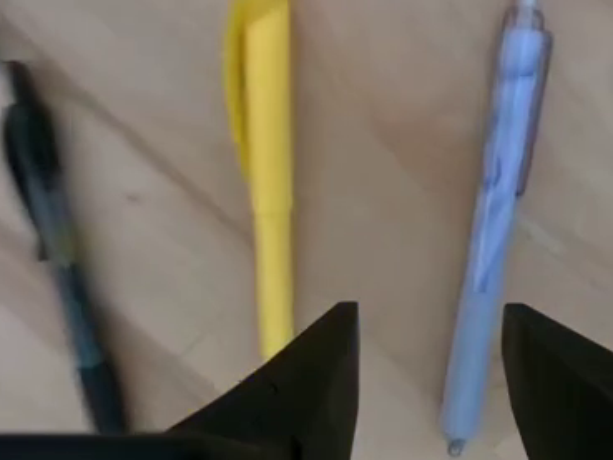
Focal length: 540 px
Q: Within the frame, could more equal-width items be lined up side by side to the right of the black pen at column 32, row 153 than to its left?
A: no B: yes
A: B
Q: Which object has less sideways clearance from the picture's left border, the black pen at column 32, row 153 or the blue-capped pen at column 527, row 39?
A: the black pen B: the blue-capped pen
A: A
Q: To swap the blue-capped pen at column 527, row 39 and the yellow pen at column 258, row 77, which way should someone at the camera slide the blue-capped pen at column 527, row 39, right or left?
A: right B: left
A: B
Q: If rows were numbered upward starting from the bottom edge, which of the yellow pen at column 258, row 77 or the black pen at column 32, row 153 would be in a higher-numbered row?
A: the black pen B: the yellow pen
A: B
